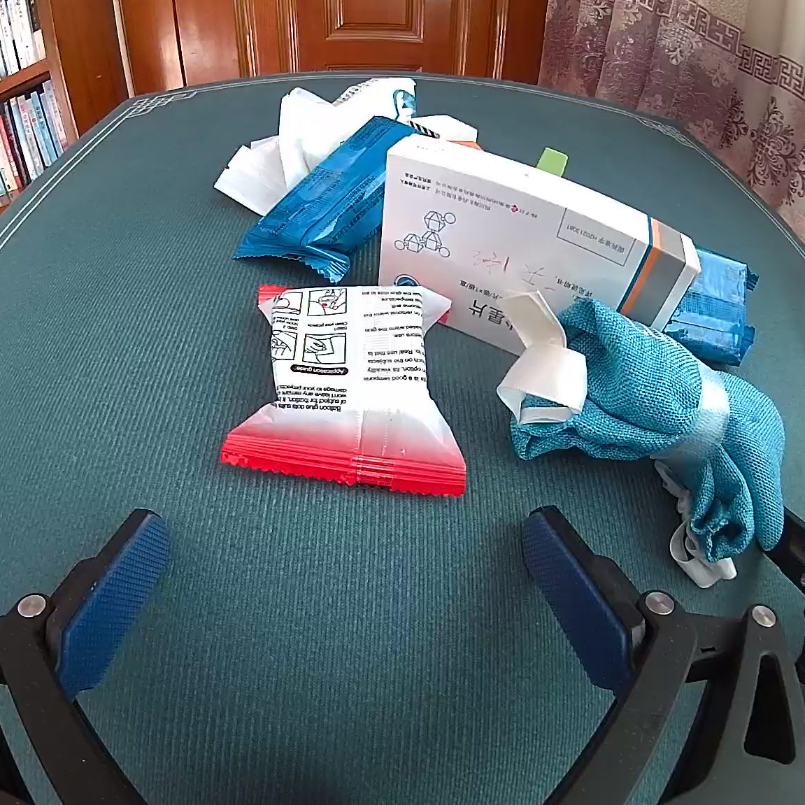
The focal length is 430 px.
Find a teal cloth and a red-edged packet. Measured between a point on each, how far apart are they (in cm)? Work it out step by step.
Teal cloth: at (645, 380), depth ≈ 9.2 cm
Red-edged packet: at (353, 415), depth ≈ 10.9 cm
Difference across the image ≈ 7.5 cm
Depth difference = 10.9 - 9.2 = 1.7 cm
Distance = sqrt(difference across the image^2 + depth difference^2) = sqrt(7.5^2 + 1.7^2) = 7.7 cm
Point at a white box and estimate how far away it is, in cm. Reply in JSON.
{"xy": [478, 229], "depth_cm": 12.1}
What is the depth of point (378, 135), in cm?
17.3
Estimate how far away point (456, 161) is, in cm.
11.4
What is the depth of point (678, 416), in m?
0.088
